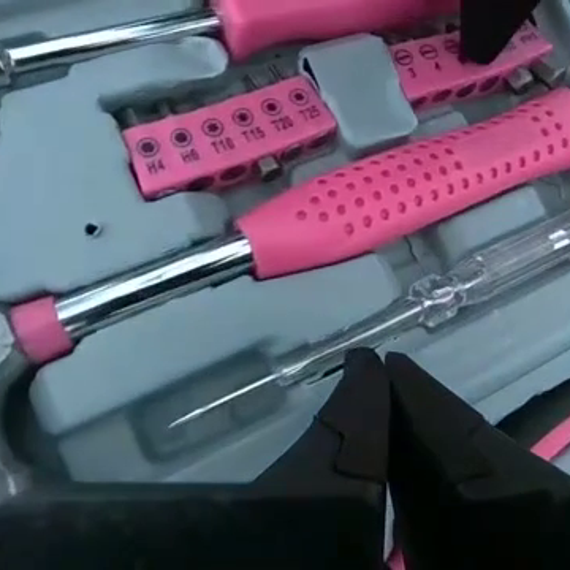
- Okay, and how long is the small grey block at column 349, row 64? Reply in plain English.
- 0.030 m end to end.
